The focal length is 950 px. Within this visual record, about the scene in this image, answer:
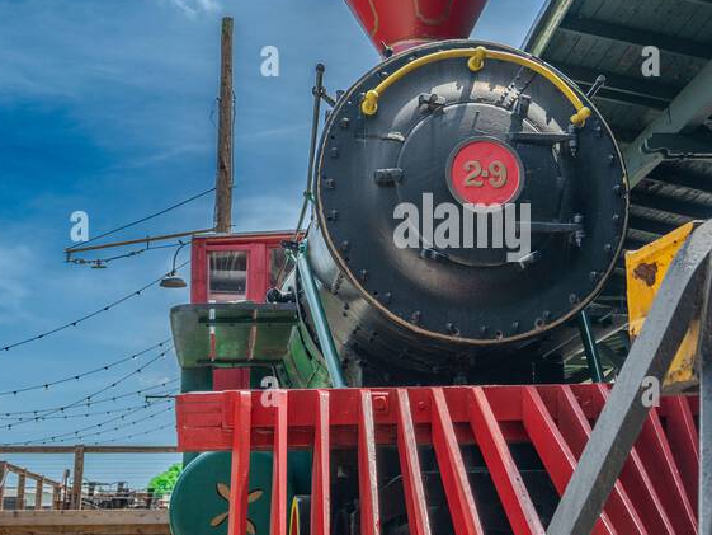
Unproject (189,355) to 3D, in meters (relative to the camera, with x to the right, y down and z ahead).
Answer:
(-1.08, 0.58, 6.45)

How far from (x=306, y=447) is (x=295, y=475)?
0.76 meters

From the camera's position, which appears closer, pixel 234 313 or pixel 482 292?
pixel 482 292

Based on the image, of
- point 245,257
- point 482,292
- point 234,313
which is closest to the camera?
point 482,292

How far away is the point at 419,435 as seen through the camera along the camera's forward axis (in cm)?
381

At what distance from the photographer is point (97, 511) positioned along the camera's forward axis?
14.3m

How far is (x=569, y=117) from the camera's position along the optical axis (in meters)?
4.58

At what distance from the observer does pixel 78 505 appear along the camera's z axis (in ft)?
52.8

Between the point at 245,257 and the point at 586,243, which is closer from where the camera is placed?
the point at 586,243

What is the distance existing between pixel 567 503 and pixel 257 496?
3.32 metres

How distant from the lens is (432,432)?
12.4 feet

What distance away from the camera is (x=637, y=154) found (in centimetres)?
793

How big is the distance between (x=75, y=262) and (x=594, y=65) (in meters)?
15.4

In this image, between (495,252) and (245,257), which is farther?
(245,257)

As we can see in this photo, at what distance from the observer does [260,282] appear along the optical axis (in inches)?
350

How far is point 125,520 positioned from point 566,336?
11.0 m

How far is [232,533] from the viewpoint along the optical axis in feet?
11.1

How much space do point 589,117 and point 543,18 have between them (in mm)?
2799

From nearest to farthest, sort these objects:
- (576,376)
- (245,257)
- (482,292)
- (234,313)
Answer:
(482,292)
(234,313)
(245,257)
(576,376)

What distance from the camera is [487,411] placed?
3.65 meters

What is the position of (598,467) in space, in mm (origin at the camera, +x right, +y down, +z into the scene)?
(331, 273, 1270)

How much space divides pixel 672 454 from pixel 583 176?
1.51 metres

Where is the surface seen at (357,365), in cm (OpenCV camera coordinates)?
(1, 48, 465)
